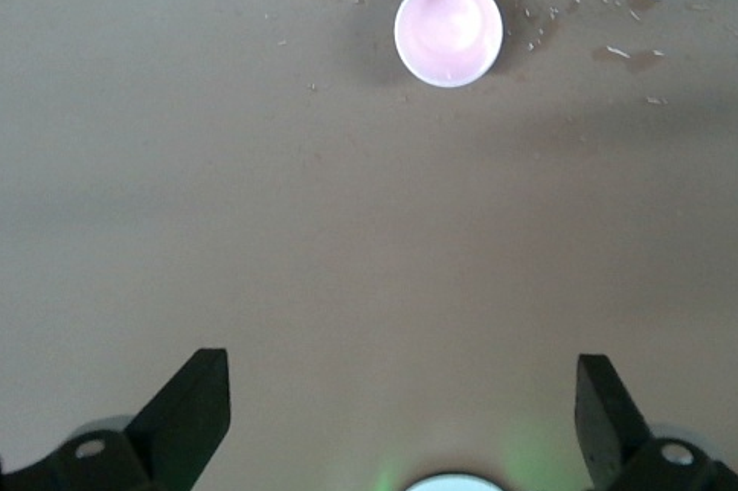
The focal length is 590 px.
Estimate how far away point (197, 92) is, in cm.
51.9
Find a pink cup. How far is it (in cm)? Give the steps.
Position in the image: (447, 20)
Edges: (395, 31), (502, 31)
Size in pixels = 502 - 395 = 107 px
Actual size ~ 7.7 cm
Distance = focal length * actual size / size in pixels = 590 * 7.7 / 107 = 42.5 cm
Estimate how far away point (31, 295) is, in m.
0.589
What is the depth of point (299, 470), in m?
0.664
